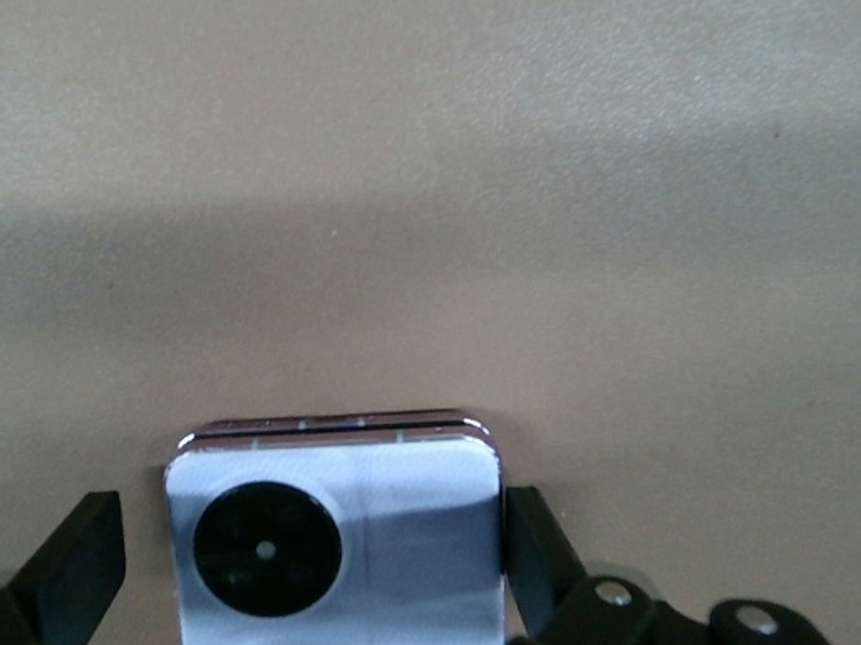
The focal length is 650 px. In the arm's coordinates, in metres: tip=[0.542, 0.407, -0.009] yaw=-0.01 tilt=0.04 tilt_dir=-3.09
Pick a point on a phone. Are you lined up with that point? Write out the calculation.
Phone: at (337, 538)
Going straight down, the gripper lands at: (314, 499)
Offset right in the picture ≈ 0.007 m
Offset up in the picture ≈ 0.003 m
Picture right, in the arm's axes = (cos(yaw), sin(yaw)) = (cos(-0.01), sin(-0.01)) = (1.000, -0.010)
Picture up, in the arm's axes = (-sin(yaw), cos(yaw)) = (0.010, 1.000)
Move = offset right · picture right + offset up · picture up = 0.007 · (1.000, -0.010) + 0.003 · (0.010, 1.000) = (0.007, 0.003) m
Goal = tip + move = (0.542, 0.407) + (0.007, 0.003) = (0.549, 0.410) m
Distance to move = √(0.007² + 0.003²) = 0.008 m
Lined up (within 0.02 m)? 0.008 < 0.02, so yes
